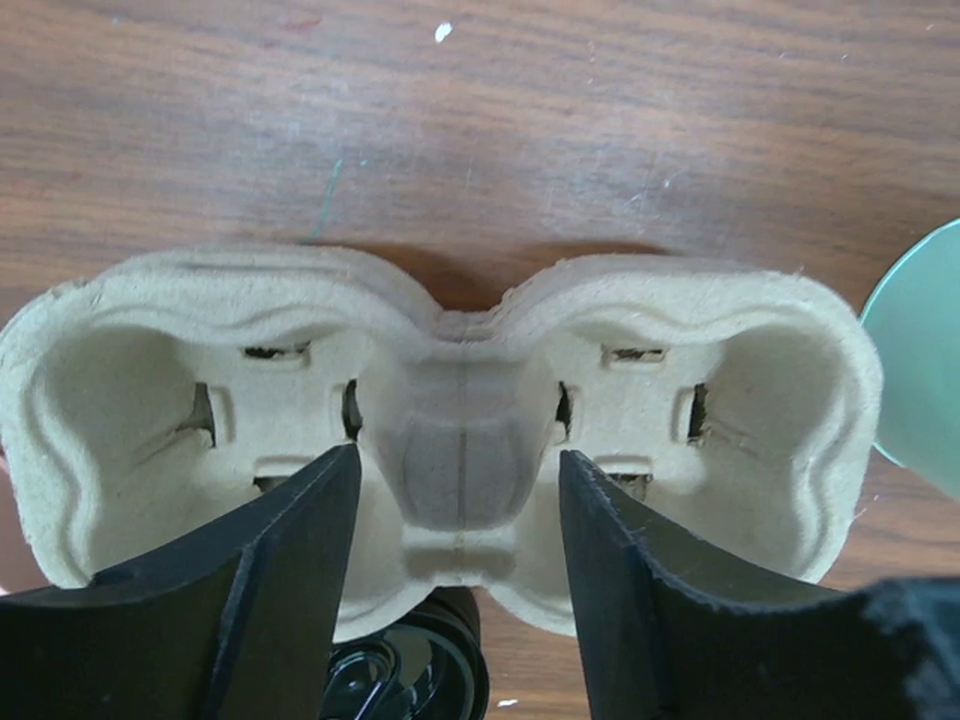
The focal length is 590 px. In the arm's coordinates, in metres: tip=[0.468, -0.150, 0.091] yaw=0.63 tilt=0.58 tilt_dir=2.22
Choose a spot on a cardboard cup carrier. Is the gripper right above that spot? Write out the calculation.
Cardboard cup carrier: at (452, 377)
Going straight down, the gripper lands at: (457, 461)
Error right in the picture ≈ -0.001 m
Error up in the picture ≈ 0.022 m
Picture right, in the arm's axes = (cos(yaw), sin(yaw)) = (cos(0.63), sin(0.63)) = (0.808, 0.589)
Picture up, in the arm's axes = (-sin(yaw), cos(yaw)) = (-0.589, 0.808)
Move = error right × picture right + error up × picture up = -0.001 × (0.808, 0.589) + 0.022 × (-0.589, 0.808) = (-0.014, 0.017) m
New position = tip + move = (0.468, -0.150) + (-0.014, 0.017) = (0.454, -0.133) m
Distance to move = √((-0.014)² + 0.017²) = 0.022 m
Lined up (within 0.02 m)? 0.022 ≥ 0.02, so no
